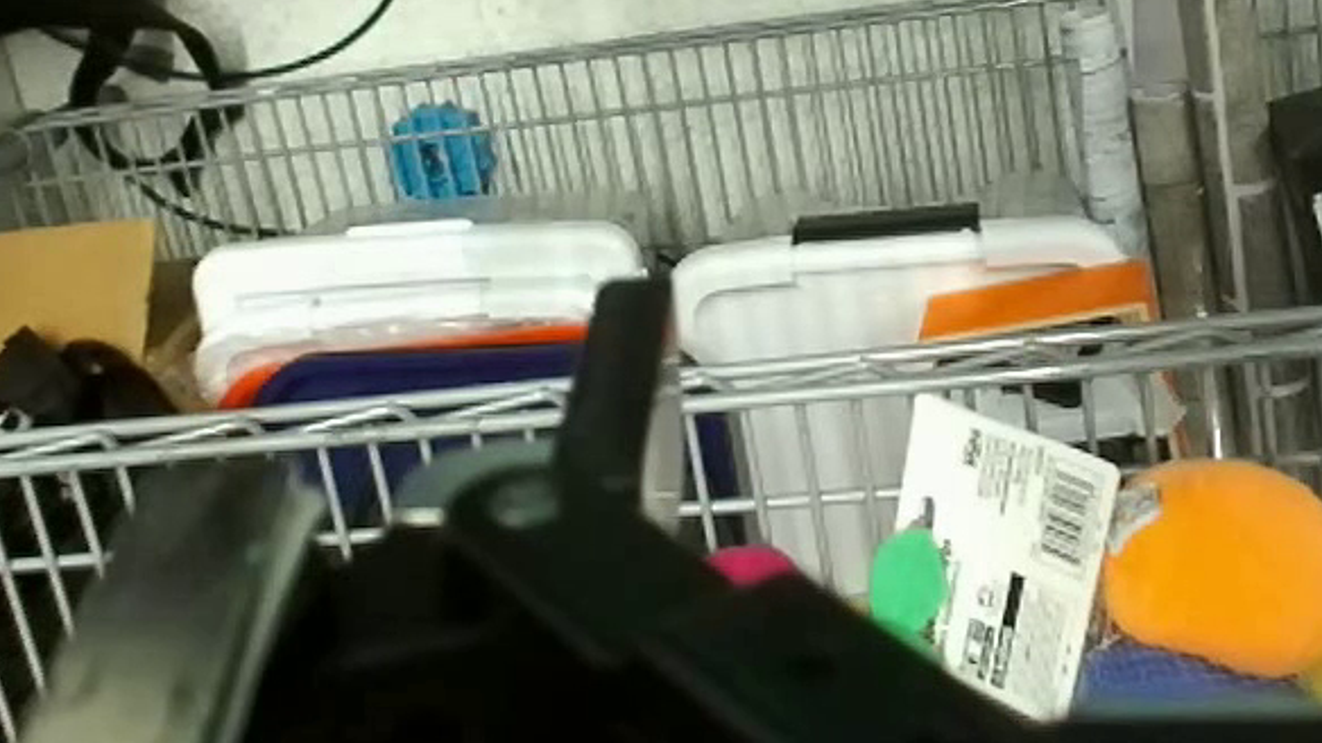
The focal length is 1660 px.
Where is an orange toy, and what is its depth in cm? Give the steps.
Pixel: (1230, 567)
Edge pixels: (1215, 663), (1257, 466)
Size in the image = √((1257 − 1215)² + (663 − 466)²) = 201 px
Real size ≈ 6.5 cm
Depth = focal length × real size ÷ size in the image = 1660 × 6.5 ÷ 201 = 53.7 cm
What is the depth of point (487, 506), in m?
0.11
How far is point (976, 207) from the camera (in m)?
1.05
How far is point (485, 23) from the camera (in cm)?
131.4
